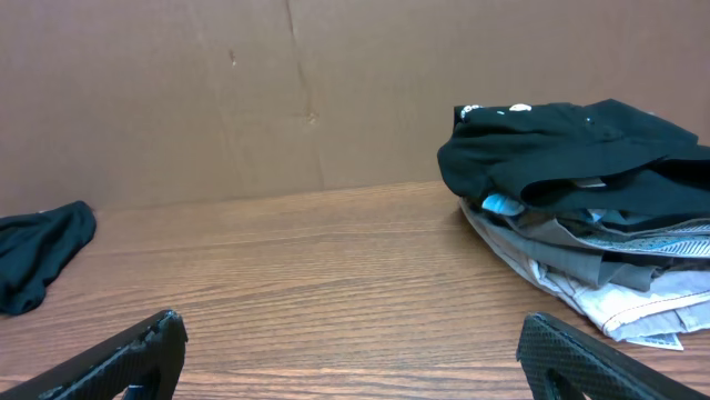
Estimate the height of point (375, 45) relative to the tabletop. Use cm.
Its height is 22.9cm.

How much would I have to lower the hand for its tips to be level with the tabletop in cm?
I'd estimate 18.8cm.

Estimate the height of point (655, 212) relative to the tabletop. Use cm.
Its height is 10.5cm.

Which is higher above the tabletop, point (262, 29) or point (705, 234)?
It's point (262, 29).

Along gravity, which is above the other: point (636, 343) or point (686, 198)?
It's point (686, 198).

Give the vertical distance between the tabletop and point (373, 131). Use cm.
It's 9.8cm up.

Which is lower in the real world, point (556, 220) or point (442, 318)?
Point (442, 318) is lower.

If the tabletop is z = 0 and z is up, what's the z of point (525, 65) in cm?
Its height is 17.5cm.

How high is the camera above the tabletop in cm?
It's 25.9cm up.

